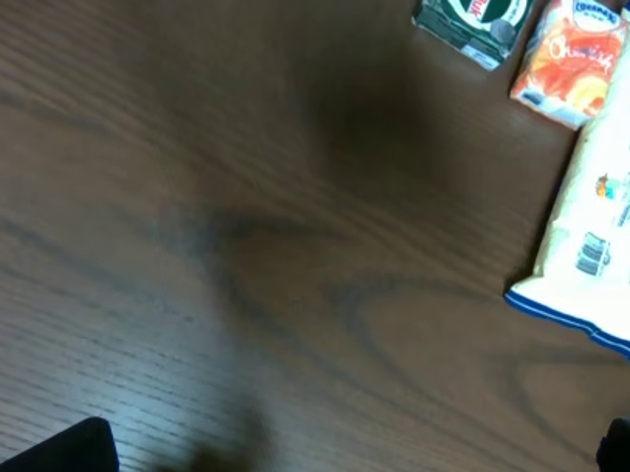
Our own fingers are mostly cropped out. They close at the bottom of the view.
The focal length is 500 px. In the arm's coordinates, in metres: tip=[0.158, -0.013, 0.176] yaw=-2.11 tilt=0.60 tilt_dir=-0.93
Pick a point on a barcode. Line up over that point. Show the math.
Barcode: at (592, 257)
Where the gripper would land: (265, 363)
Error right in the image ≈ 0.186 m
Error up in the image ≈ 0.061 m
Image right, in the arm's axes = (cos(yaw), sin(yaw)) = (cos(-2.11), sin(-2.11)) = (-0.513, -0.858)
Image up, in the arm's axes = (-sin(yaw), cos(yaw)) = (0.858, -0.513)
Move = error right × image right + error up × image up = 0.186 × (-0.513, -0.858) + 0.061 × (0.858, -0.513) = (-0.043, -0.191) m
New position = tip + move = (0.158, -0.013) + (-0.043, -0.191) = (0.115, -0.204) m
Length of the move = √((-0.043)² + (-0.191)²) = 0.196 m
Lined up before the move (within 0.02 m)? 0.196 ≥ 0.02, so no
